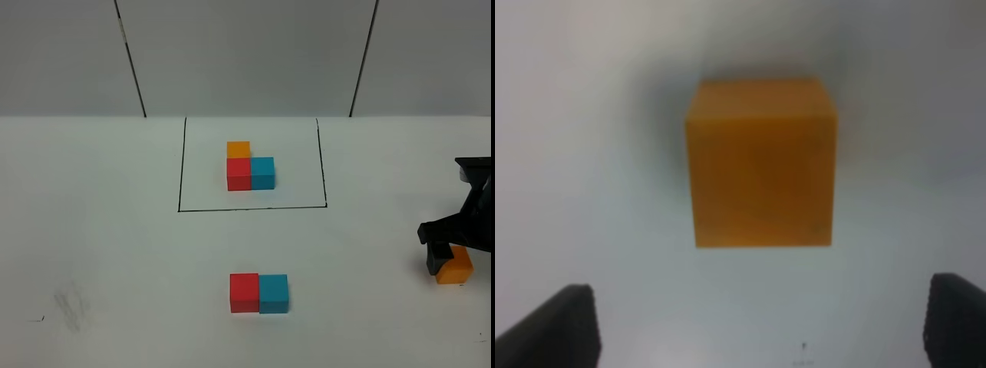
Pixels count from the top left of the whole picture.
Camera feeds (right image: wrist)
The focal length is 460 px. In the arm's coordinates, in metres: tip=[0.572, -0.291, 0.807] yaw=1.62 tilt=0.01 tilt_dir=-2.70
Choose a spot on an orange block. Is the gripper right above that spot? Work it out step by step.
Orange block: at (760, 164)
Where the gripper would land: (751, 221)
Error right in the picture ≈ 0.002 m
Error up in the picture ≈ 0.034 m
Picture right, in the arm's axes = (cos(yaw), sin(yaw)) = (cos(1.62), sin(1.62)) = (-0.049, 0.999)
Picture up, in the arm's axes = (-sin(yaw), cos(yaw)) = (-0.999, -0.049)
Move = error right * picture right + error up * picture up = 0.002 * (-0.049, 0.999) + 0.034 * (-0.999, -0.049) = (-0.034, 0.000) m
New position = tip + move = (0.572, -0.291) + (-0.034, 0.000) = (0.538, -0.291) m
Distance to move = sqrt((-0.034)^2 + 0.000^2) = 0.034 m
Lined up (within 0.02 m)? 0.034 >= 0.02, so no
